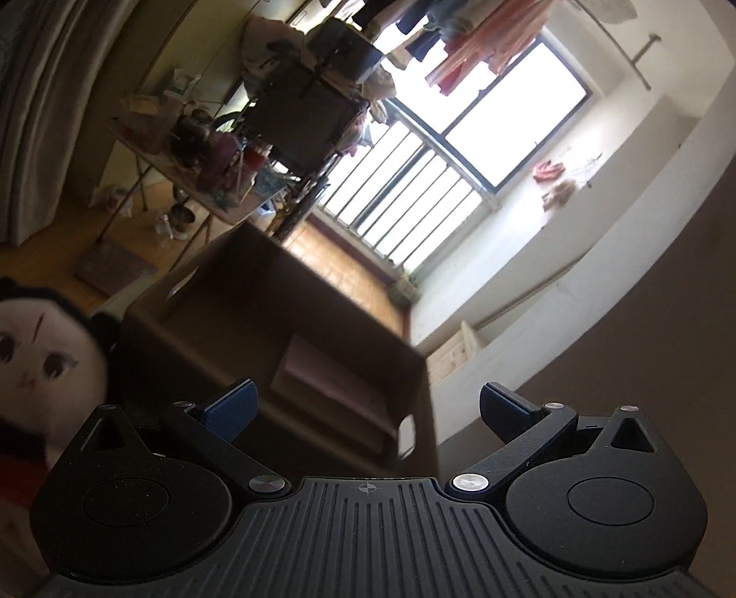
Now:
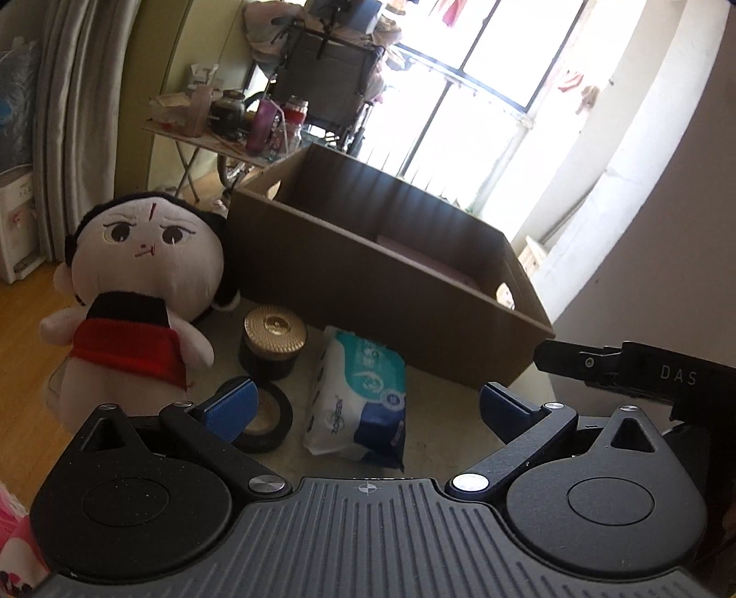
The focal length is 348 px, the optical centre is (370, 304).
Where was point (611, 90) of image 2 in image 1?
[587, 193]
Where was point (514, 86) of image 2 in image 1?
[491, 164]
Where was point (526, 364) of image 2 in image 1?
hidden
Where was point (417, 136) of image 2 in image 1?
[384, 195]
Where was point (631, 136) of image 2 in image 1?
[594, 250]
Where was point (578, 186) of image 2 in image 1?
[529, 279]
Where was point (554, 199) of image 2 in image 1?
[502, 287]
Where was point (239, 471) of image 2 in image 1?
on the gripper
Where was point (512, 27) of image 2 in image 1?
[507, 109]
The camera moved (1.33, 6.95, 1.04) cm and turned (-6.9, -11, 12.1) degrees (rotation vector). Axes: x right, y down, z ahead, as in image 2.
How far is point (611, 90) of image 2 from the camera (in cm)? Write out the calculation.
Match in image 1: (587, 193)
Lens distortion: too large to triangulate
Depth ~ 106.3 cm
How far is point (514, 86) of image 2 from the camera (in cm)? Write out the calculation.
Match in image 1: (491, 164)
Lens distortion: too large to triangulate
Depth ~ 174.4 cm
